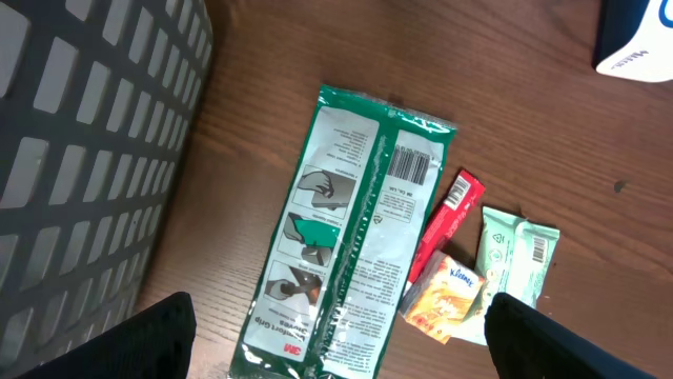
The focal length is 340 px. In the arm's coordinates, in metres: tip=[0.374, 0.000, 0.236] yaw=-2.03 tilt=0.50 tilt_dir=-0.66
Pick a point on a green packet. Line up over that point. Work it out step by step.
Green packet: at (352, 232)
Going straight down, the gripper lands at: (311, 233)
Error right in the image ≈ 0.039 m
Error up in the image ≈ 0.002 m
Image right, in the arm's axes = (cos(yaw), sin(yaw)) = (cos(-2.03), sin(-2.03)) = (-0.443, -0.896)
Image up, in the arm's axes = (-sin(yaw), cos(yaw)) = (0.896, -0.443)
Move = error right × image right + error up × image up = 0.039 × (-0.443, -0.896) + 0.002 × (0.896, -0.443) = (-0.015, -0.036) m
New position = tip + move = (0.374, 0.000) + (-0.015, -0.036) = (0.359, -0.036) m
Distance to move = √((-0.015)² + (-0.036)²) = 0.039 m
Already lined up (within 0.02 m)? 0.039 ≥ 0.02, so no
